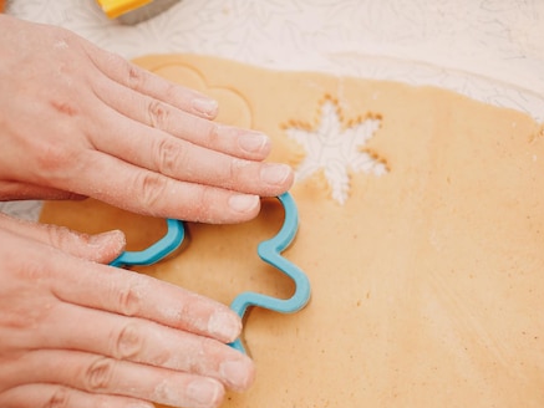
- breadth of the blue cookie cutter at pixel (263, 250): 8.3 centimeters
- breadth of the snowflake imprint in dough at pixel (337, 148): 4.9 centimeters
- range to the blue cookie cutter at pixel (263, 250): 31.7 centimeters
